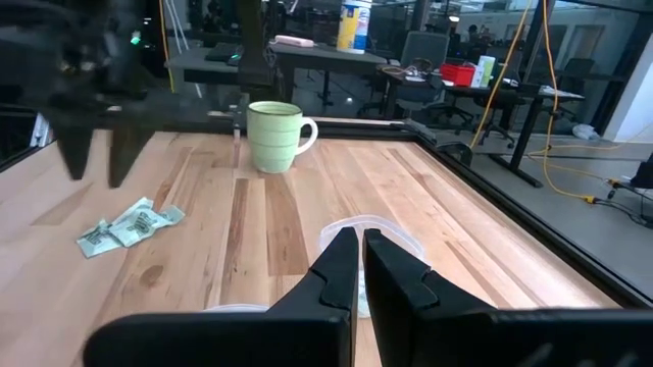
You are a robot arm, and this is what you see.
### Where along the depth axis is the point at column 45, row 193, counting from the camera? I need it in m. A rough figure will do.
0.4

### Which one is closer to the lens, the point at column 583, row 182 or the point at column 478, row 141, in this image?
point at column 583, row 182

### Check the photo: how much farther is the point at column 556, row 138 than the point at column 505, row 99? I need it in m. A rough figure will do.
1.4

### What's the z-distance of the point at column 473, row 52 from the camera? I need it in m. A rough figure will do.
3.7

